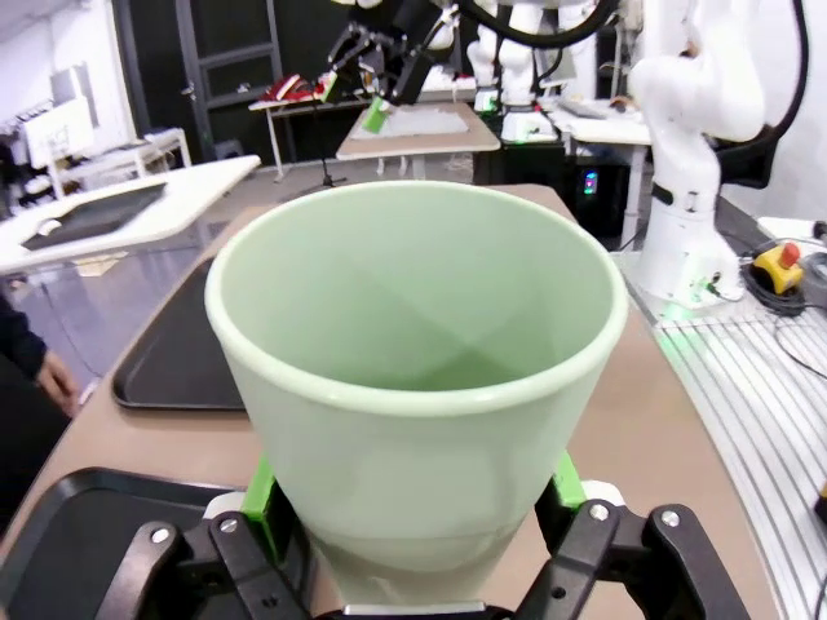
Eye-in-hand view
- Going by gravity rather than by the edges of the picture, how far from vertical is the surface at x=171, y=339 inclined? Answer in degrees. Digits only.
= 87
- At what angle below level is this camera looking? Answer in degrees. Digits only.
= 32
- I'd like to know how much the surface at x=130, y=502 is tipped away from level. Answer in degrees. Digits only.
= 3
